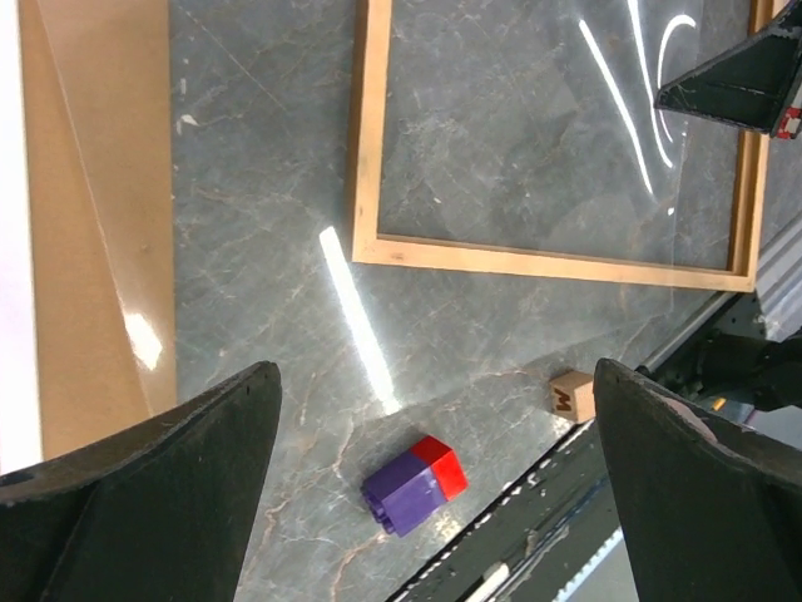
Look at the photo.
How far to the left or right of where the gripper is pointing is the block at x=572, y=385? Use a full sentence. Taken left-right from the claw, the block at x=572, y=385 is located 10.4 cm to the right.
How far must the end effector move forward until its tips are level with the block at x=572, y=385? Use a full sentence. Moving straight along its axis, the tool tip reaches the level of the block at x=572, y=385 after 13.8 cm.
